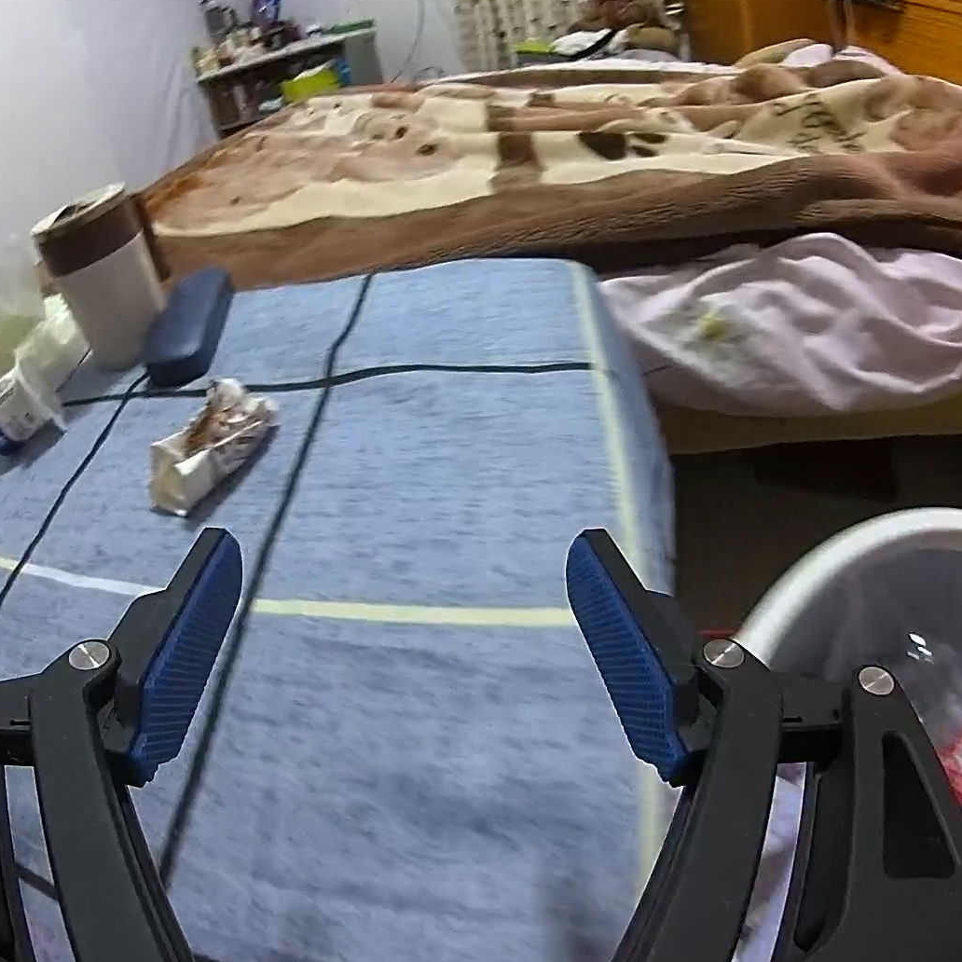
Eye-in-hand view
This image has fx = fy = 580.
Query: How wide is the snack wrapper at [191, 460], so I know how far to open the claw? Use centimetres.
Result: 3.5 centimetres.
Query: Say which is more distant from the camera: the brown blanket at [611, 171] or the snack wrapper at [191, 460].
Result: The brown blanket.
